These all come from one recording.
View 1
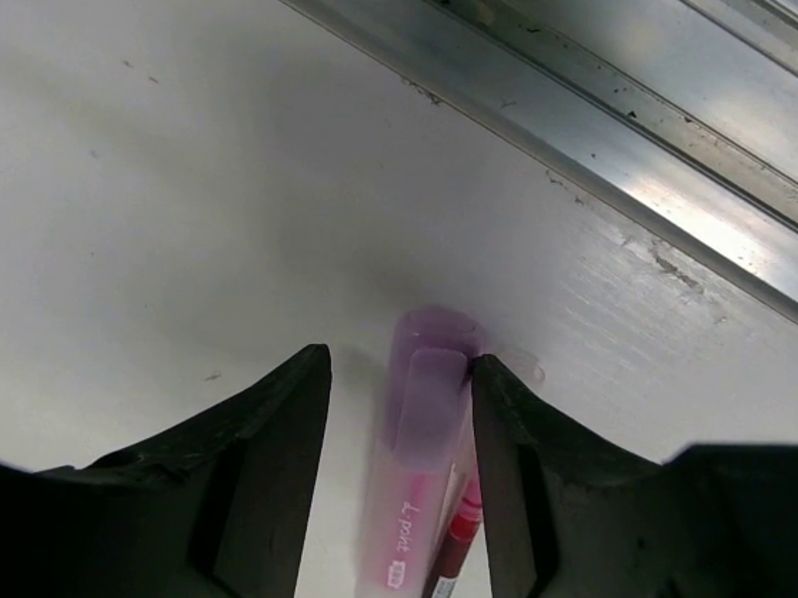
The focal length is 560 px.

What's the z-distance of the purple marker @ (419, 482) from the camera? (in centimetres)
about 16.2cm

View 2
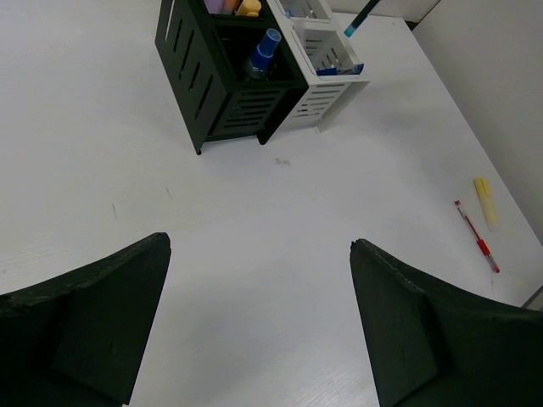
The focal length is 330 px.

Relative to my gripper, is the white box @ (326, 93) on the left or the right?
right

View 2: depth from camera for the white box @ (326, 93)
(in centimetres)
about 44.3cm

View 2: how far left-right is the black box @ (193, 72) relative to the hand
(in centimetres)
8.7cm left

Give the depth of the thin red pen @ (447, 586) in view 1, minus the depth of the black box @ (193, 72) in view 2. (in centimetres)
-19.9cm

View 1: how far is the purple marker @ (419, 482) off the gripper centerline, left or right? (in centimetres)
0.6cm right

